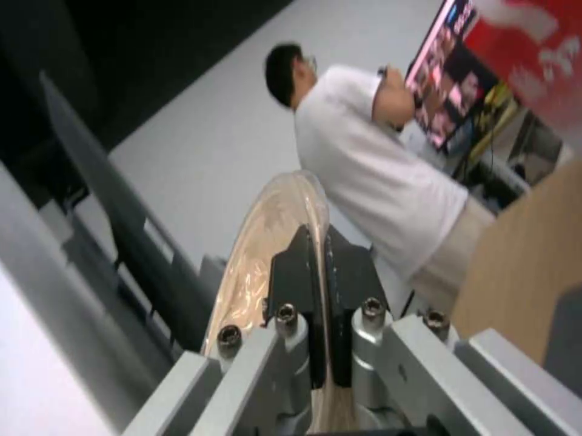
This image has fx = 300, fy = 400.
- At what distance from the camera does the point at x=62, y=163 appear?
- 289.2 cm
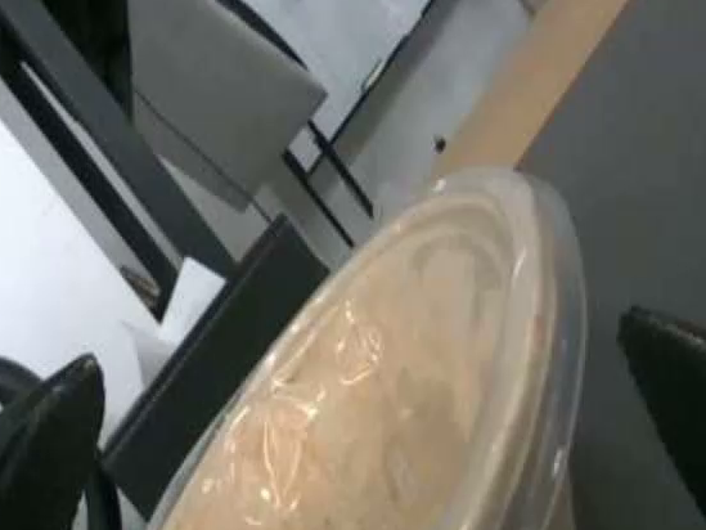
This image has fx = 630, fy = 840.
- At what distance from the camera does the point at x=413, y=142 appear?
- 295.6 cm
